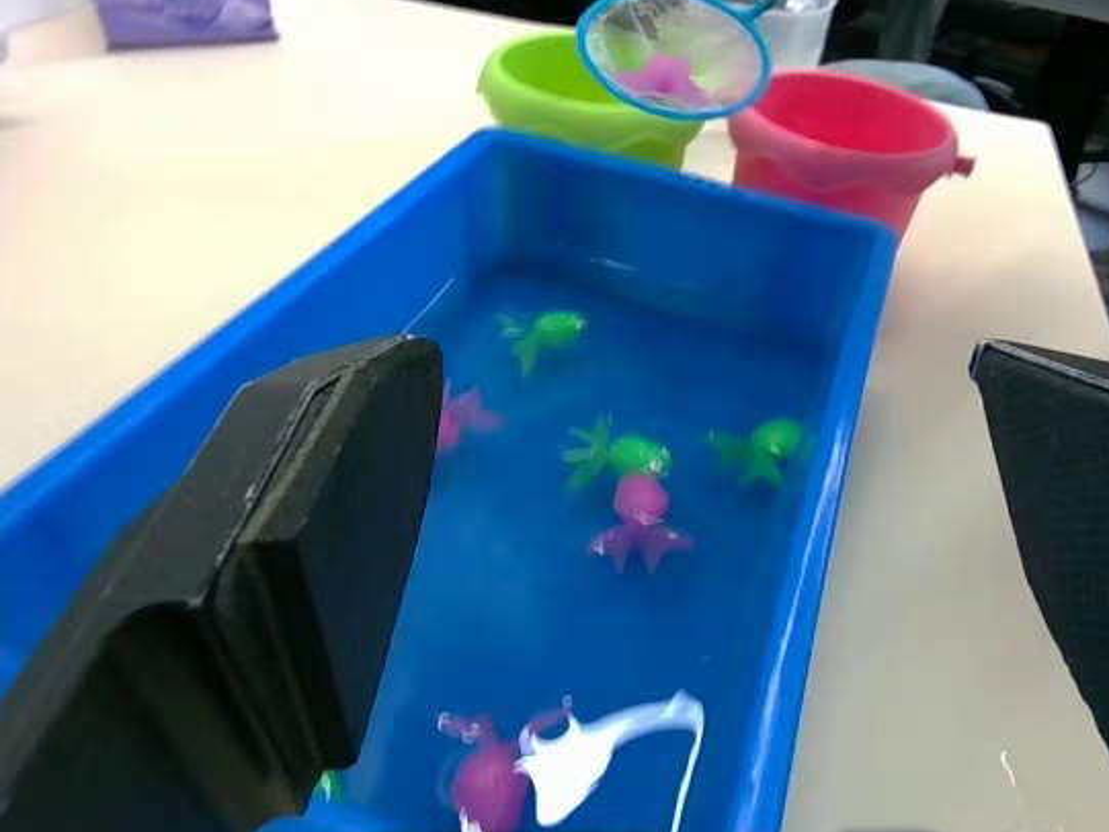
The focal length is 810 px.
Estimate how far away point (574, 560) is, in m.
0.259
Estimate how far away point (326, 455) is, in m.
0.064
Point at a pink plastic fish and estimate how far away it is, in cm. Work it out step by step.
Pixel: (640, 496)
Edge pixels: (593, 553), (666, 507)
Size in the image = √((666 − 593)² + (553 − 507)²) = 86 px
Physical size ≈ 3.0 cm
Distance = focal length × physical size ÷ size in the image = 810 × 3.0 ÷ 86 = 28.3 cm
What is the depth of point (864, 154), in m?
0.372
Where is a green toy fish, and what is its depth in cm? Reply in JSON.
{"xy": [771, 445], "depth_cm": 29.5}
